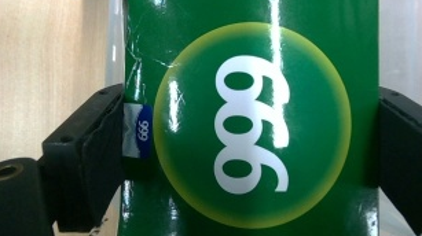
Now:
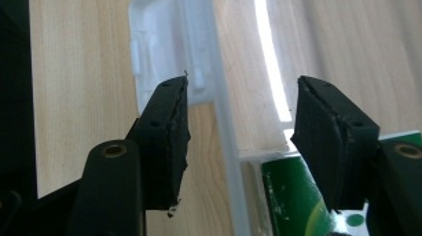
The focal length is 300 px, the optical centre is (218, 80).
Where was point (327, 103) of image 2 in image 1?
on the gripper
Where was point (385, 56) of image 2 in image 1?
out of view
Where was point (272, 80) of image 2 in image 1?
out of view
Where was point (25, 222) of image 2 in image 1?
on the gripper
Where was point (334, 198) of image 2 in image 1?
on the gripper
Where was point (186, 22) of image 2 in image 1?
out of view
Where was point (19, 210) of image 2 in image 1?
on the gripper
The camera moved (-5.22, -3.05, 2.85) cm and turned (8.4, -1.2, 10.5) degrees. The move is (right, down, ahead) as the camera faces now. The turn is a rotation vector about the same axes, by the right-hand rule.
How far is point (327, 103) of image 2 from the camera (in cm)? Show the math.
Same point in image 1: it moves with the camera, so can't triangulate
Depth by eye ≈ 8.2 cm
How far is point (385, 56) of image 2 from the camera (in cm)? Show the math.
Same point in image 1: out of view, so can't triangulate
Depth by eye ≈ 22.4 cm
